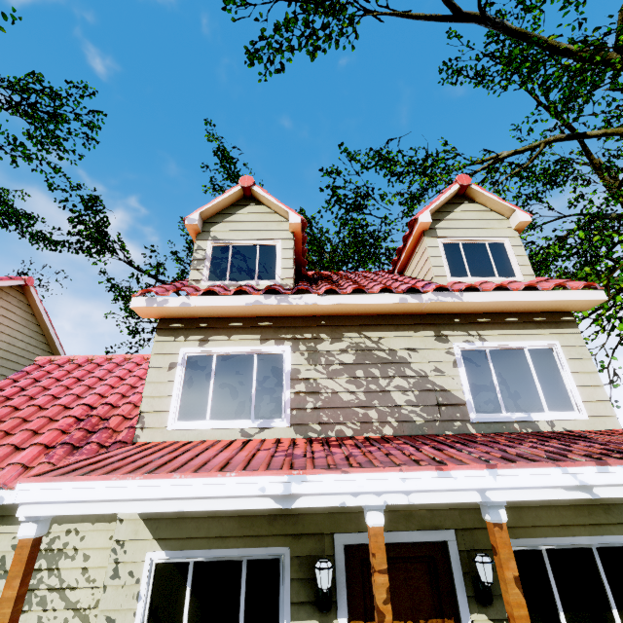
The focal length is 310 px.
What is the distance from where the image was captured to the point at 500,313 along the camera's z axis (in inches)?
239

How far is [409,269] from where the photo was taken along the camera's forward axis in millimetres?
7879

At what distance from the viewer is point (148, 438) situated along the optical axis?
500 cm

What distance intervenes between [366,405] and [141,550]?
152 inches

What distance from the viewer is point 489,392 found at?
17.9 ft

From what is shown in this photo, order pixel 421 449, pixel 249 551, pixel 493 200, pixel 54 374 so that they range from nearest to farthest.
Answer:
pixel 421 449 < pixel 249 551 < pixel 493 200 < pixel 54 374

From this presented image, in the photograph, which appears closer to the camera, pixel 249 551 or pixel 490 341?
pixel 249 551

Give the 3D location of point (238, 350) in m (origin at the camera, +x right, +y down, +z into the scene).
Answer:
(-1.32, 0.72, 5.67)

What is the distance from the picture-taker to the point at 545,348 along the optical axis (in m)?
5.80

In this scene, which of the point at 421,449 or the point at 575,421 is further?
the point at 575,421

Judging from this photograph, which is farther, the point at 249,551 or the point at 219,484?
the point at 249,551

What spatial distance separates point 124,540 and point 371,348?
4.73m

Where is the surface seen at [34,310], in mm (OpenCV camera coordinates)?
(-10044, -53, 11297)

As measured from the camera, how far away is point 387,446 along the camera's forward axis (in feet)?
13.9

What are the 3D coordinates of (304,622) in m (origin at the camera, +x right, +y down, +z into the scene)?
(-0.10, 4.06, 4.07)

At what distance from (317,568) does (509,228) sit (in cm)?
742

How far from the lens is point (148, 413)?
17.0ft

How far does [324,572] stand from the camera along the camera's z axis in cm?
404

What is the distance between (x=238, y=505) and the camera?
9.69 feet

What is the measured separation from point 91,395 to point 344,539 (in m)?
6.54

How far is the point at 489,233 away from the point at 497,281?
4.16ft

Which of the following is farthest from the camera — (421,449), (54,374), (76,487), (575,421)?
(54,374)

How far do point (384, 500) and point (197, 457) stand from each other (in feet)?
7.46
